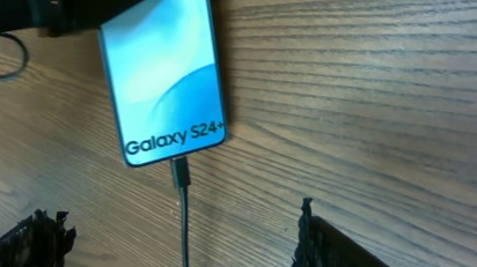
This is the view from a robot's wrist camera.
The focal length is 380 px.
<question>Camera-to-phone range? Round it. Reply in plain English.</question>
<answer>Relative to the camera, the phone sits at a depth of 24 cm.</answer>
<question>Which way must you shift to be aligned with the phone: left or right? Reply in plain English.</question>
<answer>Aligning the TCP with the phone requires a shift to the left.</answer>
